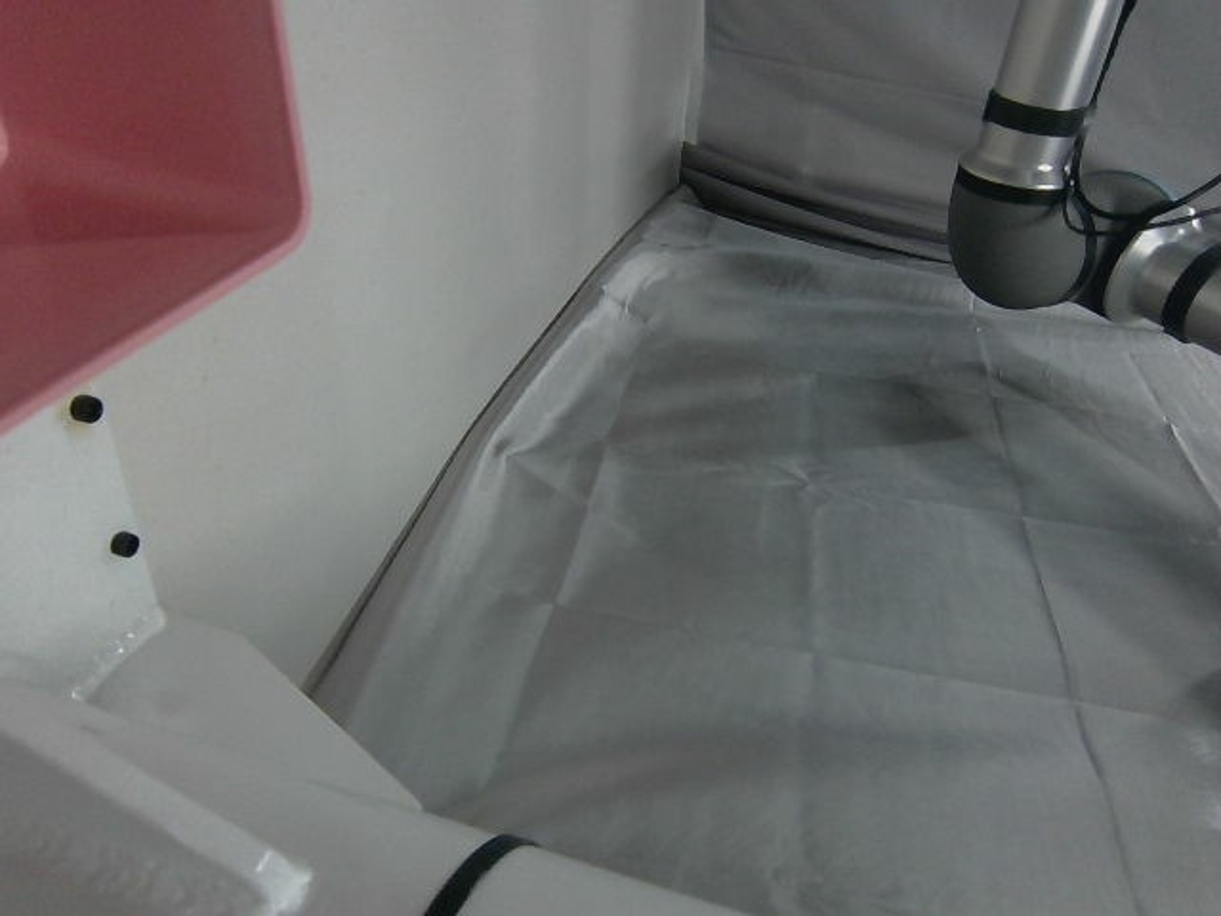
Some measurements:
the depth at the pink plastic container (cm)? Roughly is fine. 27 cm.
